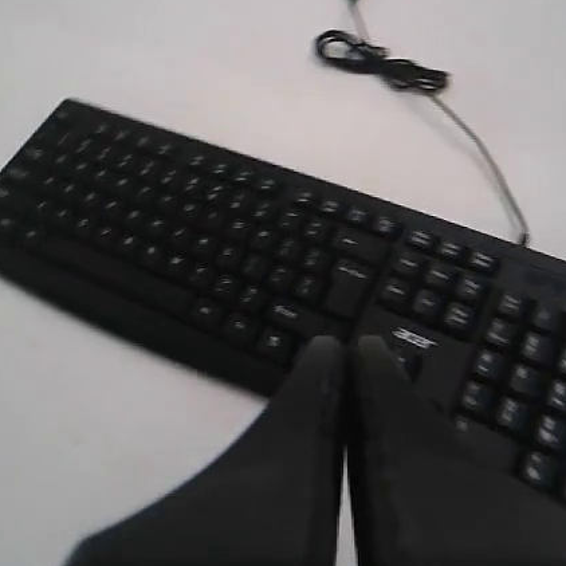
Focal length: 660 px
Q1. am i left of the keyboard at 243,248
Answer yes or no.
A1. No.

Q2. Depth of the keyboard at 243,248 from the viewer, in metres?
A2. 0.410 m or so.

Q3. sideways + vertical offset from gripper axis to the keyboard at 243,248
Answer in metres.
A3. Shift 0.056 m to the left and 0.078 m down.

